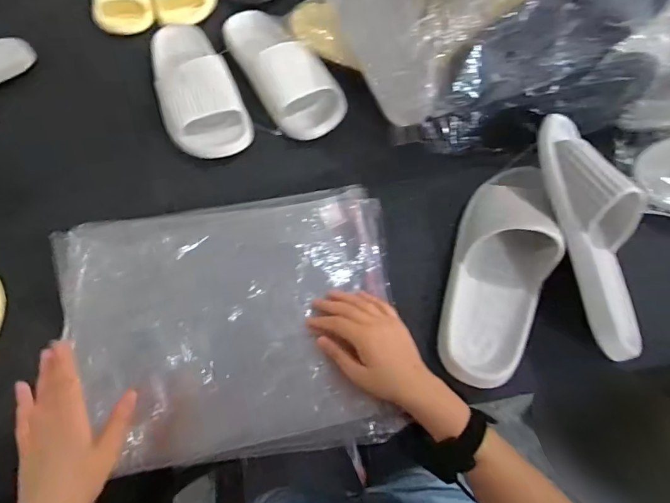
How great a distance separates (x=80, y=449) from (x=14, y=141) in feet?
2.214

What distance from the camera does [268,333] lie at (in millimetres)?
488

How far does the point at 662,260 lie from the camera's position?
0.915 metres

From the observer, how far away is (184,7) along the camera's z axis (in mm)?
725

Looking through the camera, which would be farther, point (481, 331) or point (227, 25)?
point (227, 25)

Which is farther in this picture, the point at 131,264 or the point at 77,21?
the point at 77,21

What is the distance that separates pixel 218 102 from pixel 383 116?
9.58 inches

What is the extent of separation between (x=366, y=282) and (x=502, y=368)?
7.14 inches

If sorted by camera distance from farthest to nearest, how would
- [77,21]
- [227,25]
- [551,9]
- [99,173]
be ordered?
[99,173]
[77,21]
[227,25]
[551,9]

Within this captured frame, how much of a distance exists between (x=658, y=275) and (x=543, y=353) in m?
0.366

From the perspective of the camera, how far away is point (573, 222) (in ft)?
1.501

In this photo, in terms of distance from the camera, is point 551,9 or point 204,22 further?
point 204,22

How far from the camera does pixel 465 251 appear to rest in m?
0.511

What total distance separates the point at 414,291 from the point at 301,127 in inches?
11.16

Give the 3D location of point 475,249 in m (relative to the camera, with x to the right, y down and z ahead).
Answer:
(0.170, -0.002, 0.505)

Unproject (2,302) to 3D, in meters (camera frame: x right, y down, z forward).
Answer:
(-0.422, 0.065, 0.517)

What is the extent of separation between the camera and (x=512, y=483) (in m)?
0.412

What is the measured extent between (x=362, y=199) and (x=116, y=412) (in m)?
0.364

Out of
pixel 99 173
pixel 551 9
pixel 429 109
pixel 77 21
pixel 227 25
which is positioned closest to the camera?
pixel 551 9

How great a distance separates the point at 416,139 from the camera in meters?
0.589

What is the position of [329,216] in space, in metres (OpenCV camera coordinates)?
(-0.008, -0.045, 0.535)

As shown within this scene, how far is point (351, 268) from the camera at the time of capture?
52.1cm

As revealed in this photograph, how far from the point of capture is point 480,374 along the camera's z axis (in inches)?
17.98
